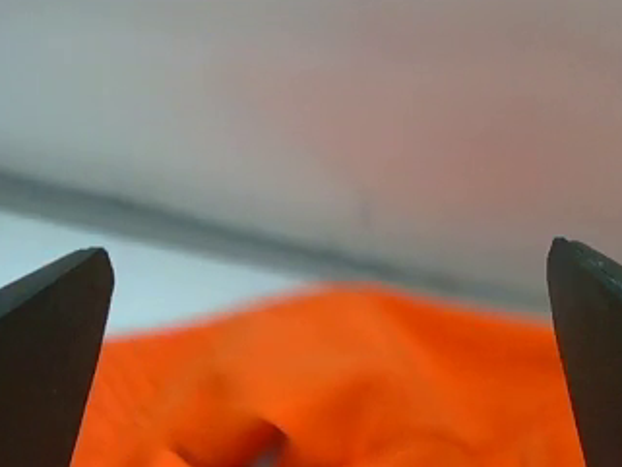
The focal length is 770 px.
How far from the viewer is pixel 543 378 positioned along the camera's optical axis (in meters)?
0.565

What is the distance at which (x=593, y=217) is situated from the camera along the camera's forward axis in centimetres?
56.7

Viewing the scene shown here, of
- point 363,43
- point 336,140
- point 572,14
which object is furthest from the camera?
point 336,140

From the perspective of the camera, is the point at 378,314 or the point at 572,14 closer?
the point at 572,14

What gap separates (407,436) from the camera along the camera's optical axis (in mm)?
538

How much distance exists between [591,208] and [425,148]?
133 mm

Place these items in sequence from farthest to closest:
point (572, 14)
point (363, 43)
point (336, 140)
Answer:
1. point (336, 140)
2. point (363, 43)
3. point (572, 14)

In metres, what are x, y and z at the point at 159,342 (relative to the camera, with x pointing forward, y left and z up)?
(0.628, 0.119, -0.085)

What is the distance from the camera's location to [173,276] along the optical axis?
76.0 centimetres

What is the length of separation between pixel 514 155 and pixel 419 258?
0.150 meters

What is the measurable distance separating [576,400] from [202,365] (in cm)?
48.6

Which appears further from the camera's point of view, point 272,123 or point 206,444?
point 272,123

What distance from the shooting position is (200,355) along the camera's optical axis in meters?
0.608

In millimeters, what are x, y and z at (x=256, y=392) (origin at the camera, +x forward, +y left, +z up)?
(567, 38, -113)

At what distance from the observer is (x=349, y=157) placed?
626 millimetres

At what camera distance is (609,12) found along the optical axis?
0.454 m

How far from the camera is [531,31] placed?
19.09 inches

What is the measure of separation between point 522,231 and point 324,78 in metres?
0.198

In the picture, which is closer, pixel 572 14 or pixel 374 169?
pixel 572 14

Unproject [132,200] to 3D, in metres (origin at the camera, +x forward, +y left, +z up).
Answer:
(0.788, 0.180, 0.034)

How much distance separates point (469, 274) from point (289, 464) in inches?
8.86

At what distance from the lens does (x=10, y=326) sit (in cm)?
11.1

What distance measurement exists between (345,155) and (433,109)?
9.6cm
